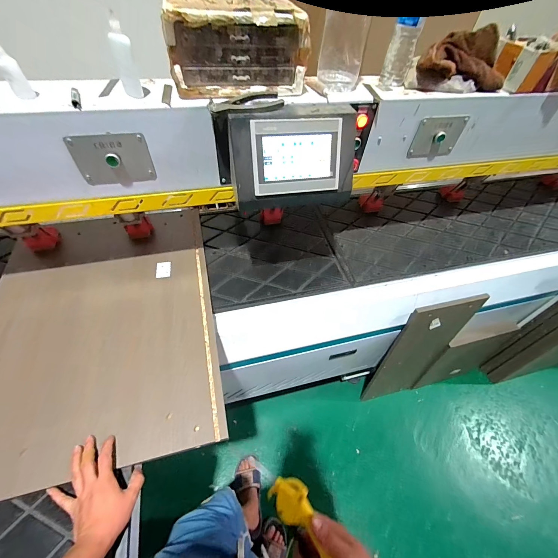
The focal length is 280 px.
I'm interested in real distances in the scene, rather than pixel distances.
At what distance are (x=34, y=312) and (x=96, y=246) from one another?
32.2 cm

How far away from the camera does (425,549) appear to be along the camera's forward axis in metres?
1.180

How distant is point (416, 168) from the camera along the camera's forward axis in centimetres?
83.3

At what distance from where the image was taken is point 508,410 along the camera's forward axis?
5.020 feet

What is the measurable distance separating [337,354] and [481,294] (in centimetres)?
55.2

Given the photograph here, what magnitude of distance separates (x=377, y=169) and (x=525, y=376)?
1.577 meters

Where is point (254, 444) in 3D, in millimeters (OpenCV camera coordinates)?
(-120, 799, 1343)

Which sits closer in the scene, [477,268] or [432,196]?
[477,268]

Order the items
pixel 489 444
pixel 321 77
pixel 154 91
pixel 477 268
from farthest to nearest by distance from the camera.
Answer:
pixel 489 444 > pixel 477 268 > pixel 321 77 > pixel 154 91

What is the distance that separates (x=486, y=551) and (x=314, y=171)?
171.0 cm

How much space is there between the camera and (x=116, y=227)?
1008 mm

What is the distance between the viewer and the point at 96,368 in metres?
0.674

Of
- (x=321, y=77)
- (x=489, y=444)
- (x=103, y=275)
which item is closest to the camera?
(x=321, y=77)

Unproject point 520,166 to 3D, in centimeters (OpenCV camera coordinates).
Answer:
(82.4, -38.2, 94.8)

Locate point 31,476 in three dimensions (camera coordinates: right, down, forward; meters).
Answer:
(-0.479, 0.381, 0.537)

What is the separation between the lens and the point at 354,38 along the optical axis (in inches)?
23.90

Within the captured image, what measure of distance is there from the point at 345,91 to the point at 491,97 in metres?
0.400

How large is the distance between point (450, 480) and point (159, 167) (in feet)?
5.816

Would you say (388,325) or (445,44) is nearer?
(445,44)

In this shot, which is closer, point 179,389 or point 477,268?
point 179,389

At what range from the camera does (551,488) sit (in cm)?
133.8

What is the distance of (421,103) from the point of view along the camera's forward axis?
683 millimetres

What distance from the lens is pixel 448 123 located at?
2.447 ft
